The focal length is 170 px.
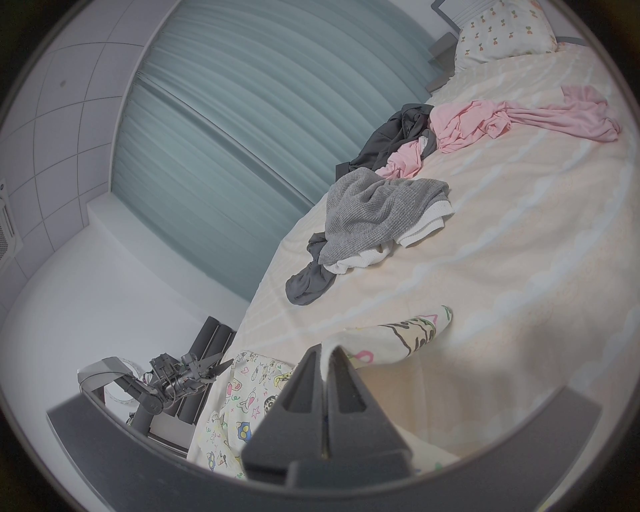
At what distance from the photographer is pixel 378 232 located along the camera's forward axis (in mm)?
217

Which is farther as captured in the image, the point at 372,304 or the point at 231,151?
the point at 231,151

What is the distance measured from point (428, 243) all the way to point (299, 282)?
0.242 metres

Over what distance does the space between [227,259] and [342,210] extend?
1.971 metres

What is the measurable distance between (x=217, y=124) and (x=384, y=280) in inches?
65.23

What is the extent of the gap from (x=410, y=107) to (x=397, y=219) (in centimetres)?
32.9

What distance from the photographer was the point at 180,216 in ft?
5.151

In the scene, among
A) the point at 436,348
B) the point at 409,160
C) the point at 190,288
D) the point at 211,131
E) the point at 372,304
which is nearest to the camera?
the point at 436,348

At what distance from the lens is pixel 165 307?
4.969ft

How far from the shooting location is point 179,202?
4.841 feet

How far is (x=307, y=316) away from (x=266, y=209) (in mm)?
1366

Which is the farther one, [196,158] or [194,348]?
[194,348]

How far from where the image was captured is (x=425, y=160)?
319 mm

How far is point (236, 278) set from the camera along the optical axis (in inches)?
80.62

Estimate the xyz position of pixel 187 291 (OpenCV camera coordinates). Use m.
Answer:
(-1.603, 0.422, 1.767)

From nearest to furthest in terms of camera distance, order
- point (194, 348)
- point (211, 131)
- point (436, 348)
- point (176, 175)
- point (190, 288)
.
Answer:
point (436, 348) < point (211, 131) < point (176, 175) < point (194, 348) < point (190, 288)

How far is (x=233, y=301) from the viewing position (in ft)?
7.037

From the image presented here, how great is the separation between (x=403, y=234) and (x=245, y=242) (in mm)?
1769

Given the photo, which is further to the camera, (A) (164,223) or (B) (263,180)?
(A) (164,223)

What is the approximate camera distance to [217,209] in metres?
1.522

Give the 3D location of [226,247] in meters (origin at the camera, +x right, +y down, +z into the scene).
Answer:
(-1.033, -0.099, 1.782)

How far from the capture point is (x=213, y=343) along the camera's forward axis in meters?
1.679

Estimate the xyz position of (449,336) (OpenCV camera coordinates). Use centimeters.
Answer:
(10.4, 6.4, 11.0)
